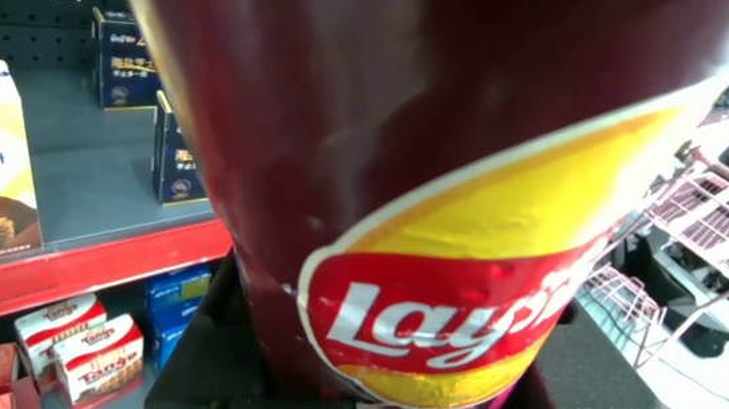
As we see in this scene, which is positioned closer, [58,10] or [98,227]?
[98,227]

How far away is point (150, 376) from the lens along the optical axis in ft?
2.20

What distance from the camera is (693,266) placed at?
1859 millimetres

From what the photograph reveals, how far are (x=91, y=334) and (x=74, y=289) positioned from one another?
0.26 metres

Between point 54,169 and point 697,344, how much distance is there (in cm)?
212.1

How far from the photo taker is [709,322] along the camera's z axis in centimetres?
172.6

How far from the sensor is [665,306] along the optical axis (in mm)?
1734

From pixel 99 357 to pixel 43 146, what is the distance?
0.30 metres

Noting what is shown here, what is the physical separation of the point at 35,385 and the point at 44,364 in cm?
5.0

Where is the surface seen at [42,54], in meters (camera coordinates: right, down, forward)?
(-0.370, -0.173, 0.485)

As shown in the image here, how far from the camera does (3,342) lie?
561 millimetres

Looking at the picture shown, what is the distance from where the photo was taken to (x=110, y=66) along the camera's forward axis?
17.77 inches

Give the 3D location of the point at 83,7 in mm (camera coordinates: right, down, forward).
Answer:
(-319, -224, 481)

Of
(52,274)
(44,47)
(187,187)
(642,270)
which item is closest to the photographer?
(52,274)

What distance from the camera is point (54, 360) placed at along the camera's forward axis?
0.56 m

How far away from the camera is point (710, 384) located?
5.405 feet

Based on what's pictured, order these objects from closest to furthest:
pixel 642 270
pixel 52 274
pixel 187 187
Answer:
pixel 52 274 → pixel 187 187 → pixel 642 270

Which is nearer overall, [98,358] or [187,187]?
[187,187]

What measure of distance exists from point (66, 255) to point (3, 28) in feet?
0.96

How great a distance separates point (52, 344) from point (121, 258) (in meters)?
0.29

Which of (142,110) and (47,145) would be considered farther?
(142,110)

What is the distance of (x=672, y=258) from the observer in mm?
1835

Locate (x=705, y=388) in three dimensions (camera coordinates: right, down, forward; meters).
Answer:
(1.215, 0.658, 1.611)
